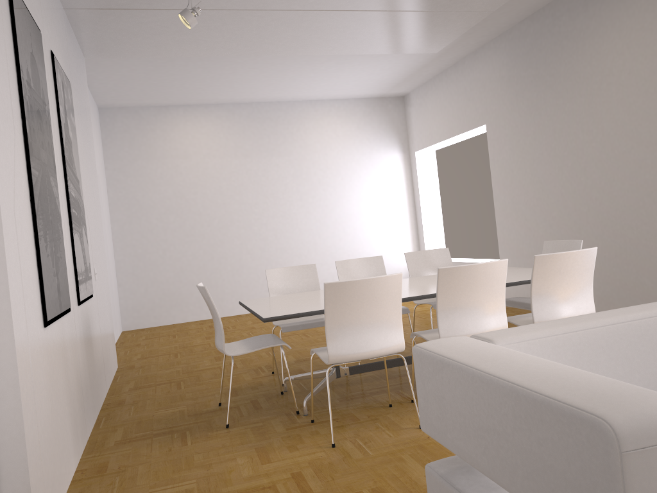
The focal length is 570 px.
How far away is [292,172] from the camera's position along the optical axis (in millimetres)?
9697

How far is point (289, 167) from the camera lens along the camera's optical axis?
31.8 ft

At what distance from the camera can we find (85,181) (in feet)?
16.6

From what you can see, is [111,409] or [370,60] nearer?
[111,409]

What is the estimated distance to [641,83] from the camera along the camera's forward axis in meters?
5.31

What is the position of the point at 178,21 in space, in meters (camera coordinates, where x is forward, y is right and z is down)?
(5.36, -1.41, -2.01)

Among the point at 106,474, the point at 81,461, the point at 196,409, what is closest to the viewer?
the point at 106,474

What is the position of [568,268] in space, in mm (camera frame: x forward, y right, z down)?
(3596, 1515, 215)

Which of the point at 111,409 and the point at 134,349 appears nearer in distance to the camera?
the point at 111,409

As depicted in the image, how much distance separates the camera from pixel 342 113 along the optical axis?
998cm

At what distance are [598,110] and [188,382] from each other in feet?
15.9

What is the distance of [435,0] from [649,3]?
6.24 feet

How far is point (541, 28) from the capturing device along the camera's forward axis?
656cm

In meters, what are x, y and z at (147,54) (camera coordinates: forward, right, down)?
(6.15, -1.96, -1.95)

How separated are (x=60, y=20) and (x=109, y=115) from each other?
4.51 meters

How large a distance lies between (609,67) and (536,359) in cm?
526

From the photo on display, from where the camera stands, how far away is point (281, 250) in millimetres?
9620

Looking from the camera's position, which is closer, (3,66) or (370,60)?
(3,66)

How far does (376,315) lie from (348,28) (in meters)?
3.81

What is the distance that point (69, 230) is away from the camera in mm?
3932

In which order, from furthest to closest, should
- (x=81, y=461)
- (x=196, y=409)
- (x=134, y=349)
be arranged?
(x=134, y=349) > (x=196, y=409) > (x=81, y=461)

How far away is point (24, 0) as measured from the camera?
3.24m

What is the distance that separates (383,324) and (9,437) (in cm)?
192
